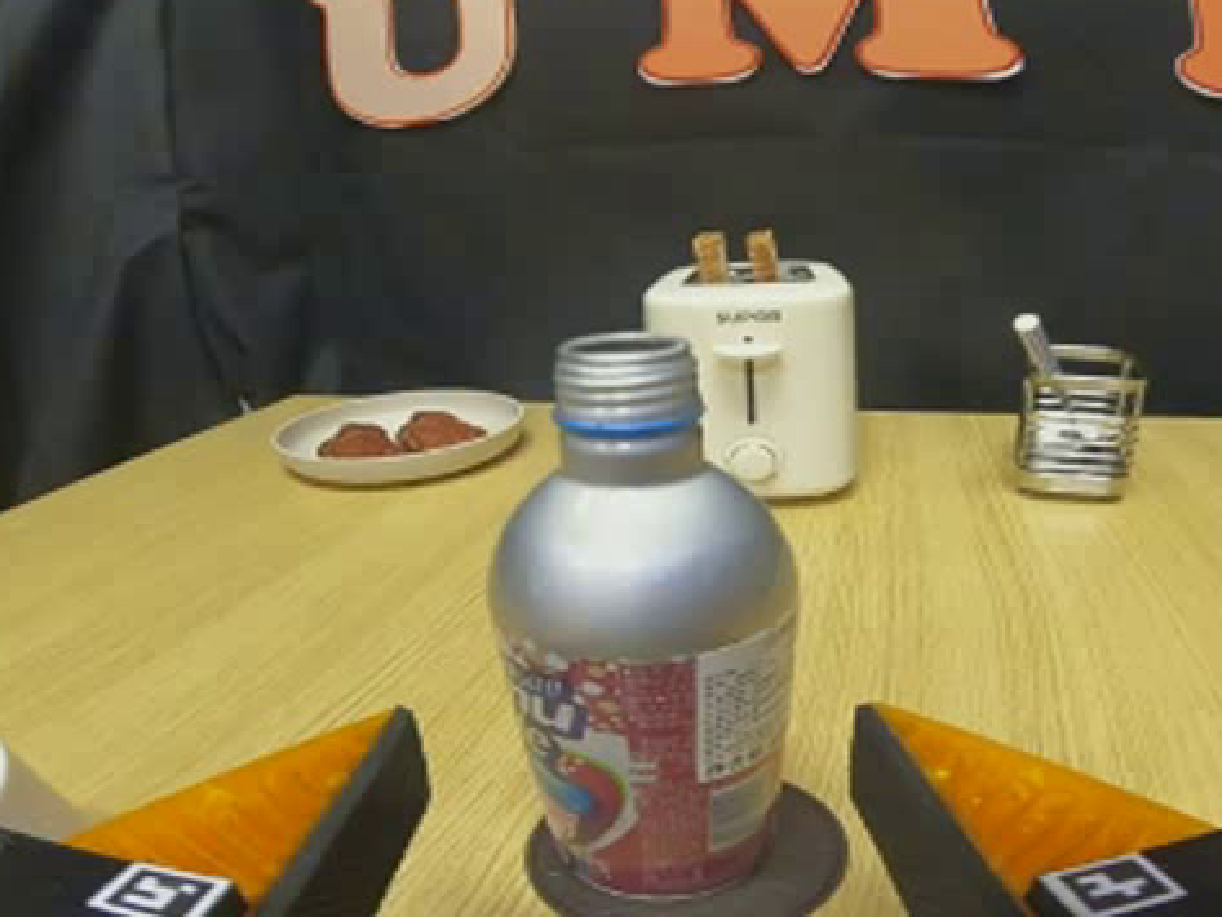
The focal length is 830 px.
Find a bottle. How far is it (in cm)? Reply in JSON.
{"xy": [642, 577], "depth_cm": 16.4}
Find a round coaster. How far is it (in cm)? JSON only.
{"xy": [789, 887], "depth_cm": 21.0}
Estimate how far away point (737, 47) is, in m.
0.734
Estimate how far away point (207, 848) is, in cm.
8.8
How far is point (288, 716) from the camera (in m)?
0.317
